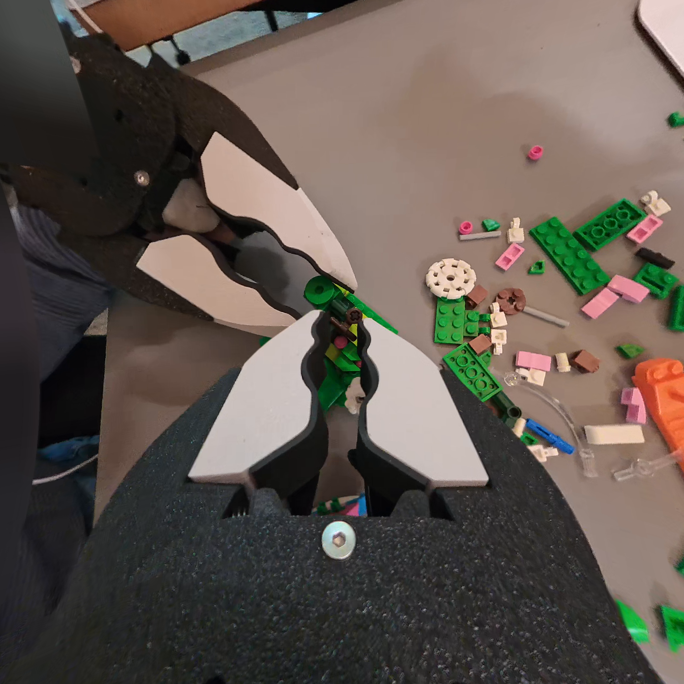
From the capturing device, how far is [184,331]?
21.3cm

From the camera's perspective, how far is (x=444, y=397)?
0.08m

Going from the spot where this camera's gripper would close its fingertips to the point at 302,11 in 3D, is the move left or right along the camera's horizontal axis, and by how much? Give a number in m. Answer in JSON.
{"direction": "left", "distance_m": 0.036}

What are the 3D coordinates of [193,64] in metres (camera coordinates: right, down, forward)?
(-0.138, -0.258, 0.267)

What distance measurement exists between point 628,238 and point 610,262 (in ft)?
0.06

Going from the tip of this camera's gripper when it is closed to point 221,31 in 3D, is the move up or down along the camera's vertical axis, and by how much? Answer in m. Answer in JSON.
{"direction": "up", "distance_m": 0.280}

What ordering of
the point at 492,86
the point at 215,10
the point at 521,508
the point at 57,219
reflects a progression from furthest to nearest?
the point at 215,10 > the point at 492,86 > the point at 57,219 > the point at 521,508

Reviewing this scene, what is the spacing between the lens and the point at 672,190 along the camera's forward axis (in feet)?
0.54

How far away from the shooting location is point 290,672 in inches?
1.45

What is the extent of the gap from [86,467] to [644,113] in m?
0.59

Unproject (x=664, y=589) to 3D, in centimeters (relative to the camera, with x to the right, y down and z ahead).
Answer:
(14.8, 11.4, 13.2)

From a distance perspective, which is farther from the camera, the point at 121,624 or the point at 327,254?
the point at 327,254

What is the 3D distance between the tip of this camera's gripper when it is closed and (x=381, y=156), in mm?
143

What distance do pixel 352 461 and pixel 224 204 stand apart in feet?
0.49

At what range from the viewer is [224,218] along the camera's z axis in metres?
0.14

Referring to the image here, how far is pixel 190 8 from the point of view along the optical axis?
23.4 cm

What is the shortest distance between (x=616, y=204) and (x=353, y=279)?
0.16 m

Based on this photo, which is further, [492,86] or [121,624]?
[492,86]

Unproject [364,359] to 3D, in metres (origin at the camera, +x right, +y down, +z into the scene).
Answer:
(0.008, 0.006, 0.099)

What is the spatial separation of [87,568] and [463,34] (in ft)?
1.12

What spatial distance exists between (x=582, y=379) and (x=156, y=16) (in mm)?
413

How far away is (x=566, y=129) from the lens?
0.18 m

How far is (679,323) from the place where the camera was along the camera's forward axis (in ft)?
0.49

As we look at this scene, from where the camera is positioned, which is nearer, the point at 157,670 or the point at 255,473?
the point at 157,670

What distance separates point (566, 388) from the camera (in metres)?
0.16

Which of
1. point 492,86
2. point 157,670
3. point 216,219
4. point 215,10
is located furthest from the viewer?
point 215,10

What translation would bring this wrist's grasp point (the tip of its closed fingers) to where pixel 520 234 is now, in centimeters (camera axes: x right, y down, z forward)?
(10.7, -5.4, 2.9)
